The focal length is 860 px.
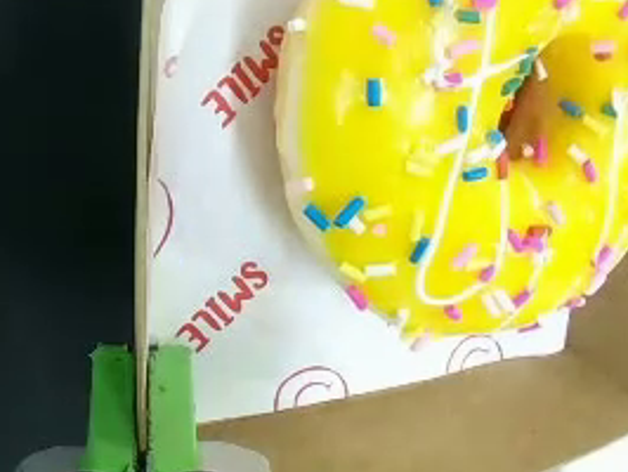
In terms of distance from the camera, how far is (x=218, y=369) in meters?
0.158

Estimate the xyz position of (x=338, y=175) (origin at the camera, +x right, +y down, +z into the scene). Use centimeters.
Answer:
(0.4, -0.8, 11.9)

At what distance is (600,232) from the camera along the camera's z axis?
14.2 cm

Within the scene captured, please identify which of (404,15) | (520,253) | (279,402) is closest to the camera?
(404,15)

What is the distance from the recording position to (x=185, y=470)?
0.111m

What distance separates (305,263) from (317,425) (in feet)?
0.113

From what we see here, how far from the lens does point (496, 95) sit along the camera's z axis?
0.121 metres

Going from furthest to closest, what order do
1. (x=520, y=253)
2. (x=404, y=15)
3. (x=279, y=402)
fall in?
1. (x=279, y=402)
2. (x=520, y=253)
3. (x=404, y=15)

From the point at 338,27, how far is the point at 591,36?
0.146ft

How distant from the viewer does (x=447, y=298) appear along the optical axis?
0.133 m

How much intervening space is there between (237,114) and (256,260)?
2.8cm

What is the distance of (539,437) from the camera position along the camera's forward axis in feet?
0.583

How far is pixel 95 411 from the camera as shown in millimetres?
120

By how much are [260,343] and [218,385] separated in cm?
1.1

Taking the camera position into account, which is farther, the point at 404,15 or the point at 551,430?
the point at 551,430

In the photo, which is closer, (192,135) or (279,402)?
(192,135)

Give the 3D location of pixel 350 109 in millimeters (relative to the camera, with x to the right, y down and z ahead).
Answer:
(5, -17, 114)

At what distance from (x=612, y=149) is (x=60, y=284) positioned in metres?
0.142

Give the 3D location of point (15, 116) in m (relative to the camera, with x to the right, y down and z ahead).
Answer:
(-0.071, -0.028, 0.193)

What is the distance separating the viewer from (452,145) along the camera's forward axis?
0.118m

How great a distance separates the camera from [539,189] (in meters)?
0.135

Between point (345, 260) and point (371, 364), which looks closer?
point (345, 260)

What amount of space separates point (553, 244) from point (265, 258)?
5.1 cm
